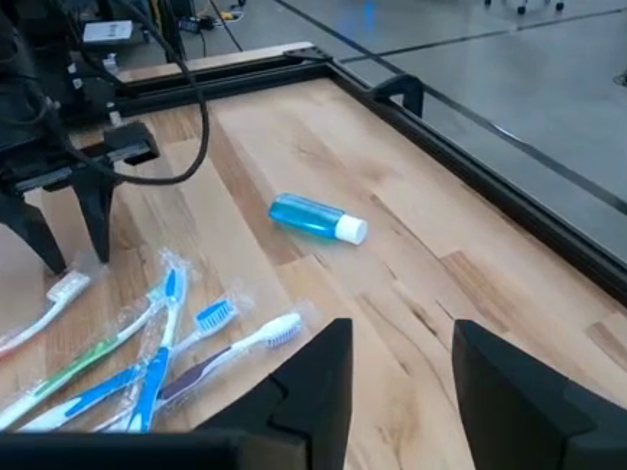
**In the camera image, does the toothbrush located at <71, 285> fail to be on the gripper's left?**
no

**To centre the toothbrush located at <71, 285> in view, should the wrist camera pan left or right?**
left

